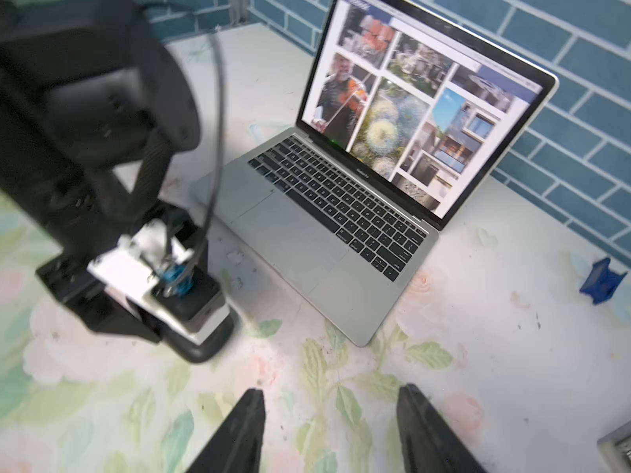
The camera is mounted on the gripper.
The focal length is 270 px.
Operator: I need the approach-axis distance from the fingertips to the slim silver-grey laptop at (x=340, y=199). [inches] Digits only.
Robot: 13.3
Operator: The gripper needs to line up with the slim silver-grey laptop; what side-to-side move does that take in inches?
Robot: right: 0.9
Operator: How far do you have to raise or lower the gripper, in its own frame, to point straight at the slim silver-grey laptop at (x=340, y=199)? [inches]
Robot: down: 1.6
